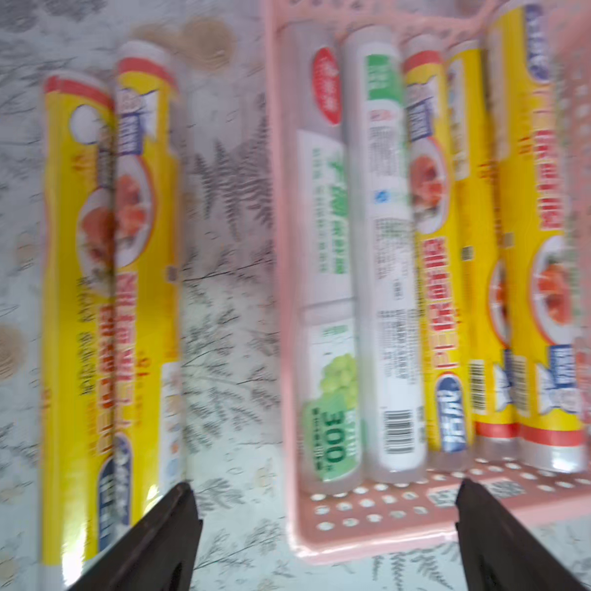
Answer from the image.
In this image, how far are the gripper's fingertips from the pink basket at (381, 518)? 12.5 cm.
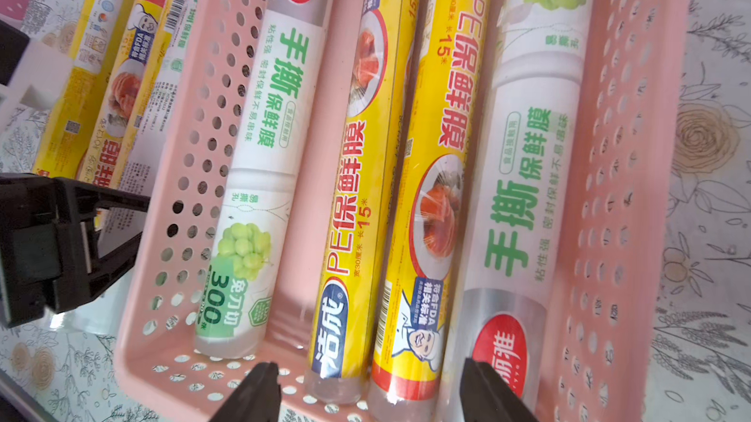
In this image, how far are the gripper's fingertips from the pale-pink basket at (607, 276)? 11.9 cm.
